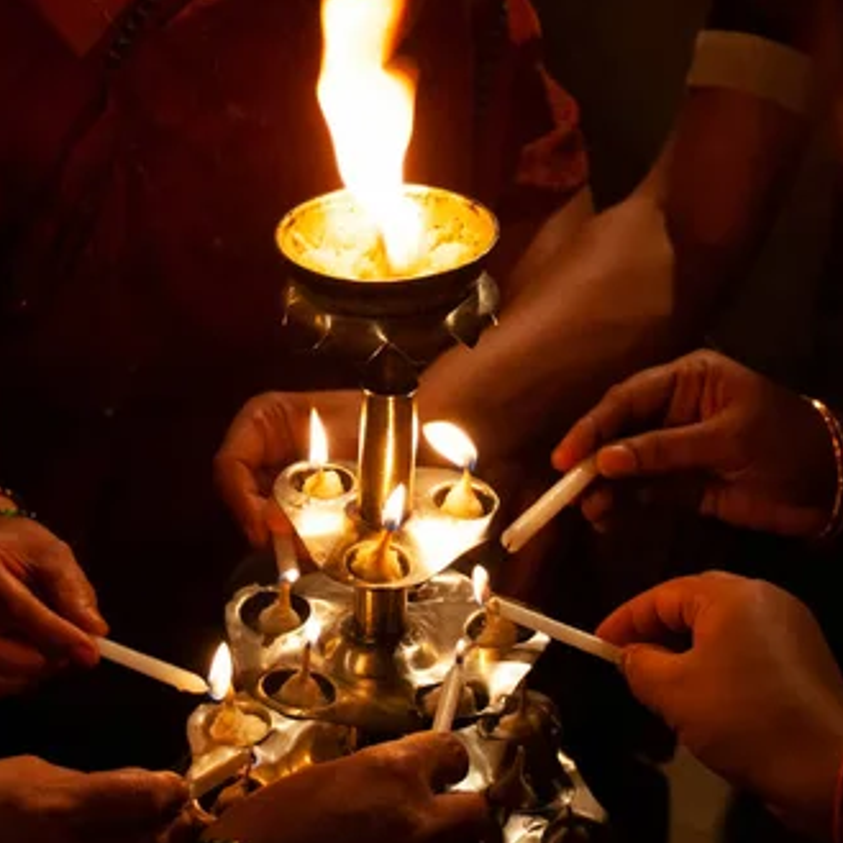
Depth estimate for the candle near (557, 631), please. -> 953 mm
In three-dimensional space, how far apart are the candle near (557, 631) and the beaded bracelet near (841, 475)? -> 298 mm
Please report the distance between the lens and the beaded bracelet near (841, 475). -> 1200 mm
